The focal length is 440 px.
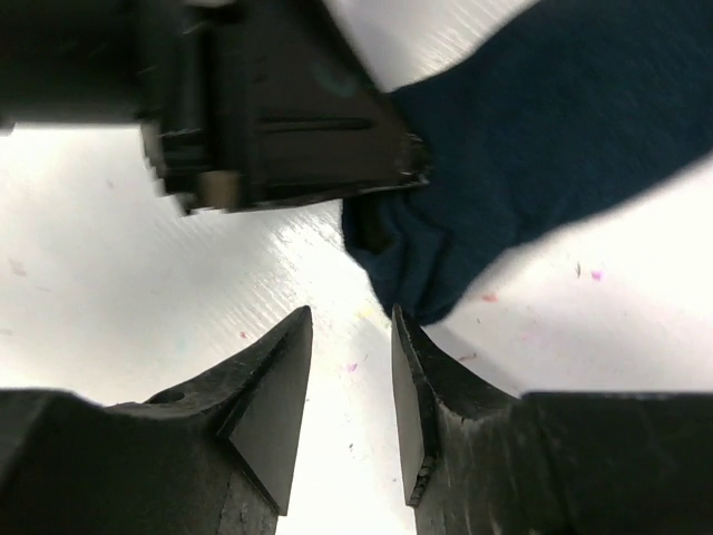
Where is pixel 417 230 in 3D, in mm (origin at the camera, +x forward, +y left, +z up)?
(174, -20, 14)

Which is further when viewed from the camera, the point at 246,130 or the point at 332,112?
the point at 332,112

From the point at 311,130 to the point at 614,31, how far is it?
0.365ft

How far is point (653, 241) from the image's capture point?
6.47 inches

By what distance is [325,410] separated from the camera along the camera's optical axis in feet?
0.68

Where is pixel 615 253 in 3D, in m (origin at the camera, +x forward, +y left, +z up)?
(0.168, -0.097, 0.005)

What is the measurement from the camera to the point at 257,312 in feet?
0.69

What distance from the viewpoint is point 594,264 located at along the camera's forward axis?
0.559ft

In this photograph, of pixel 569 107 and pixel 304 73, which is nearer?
pixel 304 73

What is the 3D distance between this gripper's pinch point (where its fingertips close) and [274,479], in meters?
0.06

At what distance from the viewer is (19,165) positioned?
0.801 feet

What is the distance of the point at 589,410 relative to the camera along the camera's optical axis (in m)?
0.03

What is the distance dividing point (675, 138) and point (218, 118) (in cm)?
15.1

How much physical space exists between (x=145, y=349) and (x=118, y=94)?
164mm

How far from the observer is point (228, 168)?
4.35 inches

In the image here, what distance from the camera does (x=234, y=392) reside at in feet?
0.26

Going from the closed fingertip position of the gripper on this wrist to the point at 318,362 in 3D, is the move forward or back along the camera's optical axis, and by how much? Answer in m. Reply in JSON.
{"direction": "forward", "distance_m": 0.056}

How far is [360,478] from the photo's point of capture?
20.3 centimetres

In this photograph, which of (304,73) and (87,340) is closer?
(304,73)

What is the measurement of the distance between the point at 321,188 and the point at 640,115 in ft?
0.37

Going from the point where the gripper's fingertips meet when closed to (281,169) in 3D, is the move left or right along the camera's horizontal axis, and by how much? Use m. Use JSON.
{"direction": "left", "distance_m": 0.020}

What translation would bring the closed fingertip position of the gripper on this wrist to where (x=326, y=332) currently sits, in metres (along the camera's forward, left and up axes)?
(0.053, 0.013, -0.013)

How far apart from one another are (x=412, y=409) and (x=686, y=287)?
13.4cm

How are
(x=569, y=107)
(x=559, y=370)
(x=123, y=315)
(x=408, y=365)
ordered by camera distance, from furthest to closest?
(x=123, y=315)
(x=559, y=370)
(x=569, y=107)
(x=408, y=365)

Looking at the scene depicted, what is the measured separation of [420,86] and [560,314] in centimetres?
10.7

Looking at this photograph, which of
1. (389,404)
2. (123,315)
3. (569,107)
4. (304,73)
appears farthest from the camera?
(123,315)

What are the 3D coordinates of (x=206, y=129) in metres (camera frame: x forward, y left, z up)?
(0.102, 0.037, 0.032)
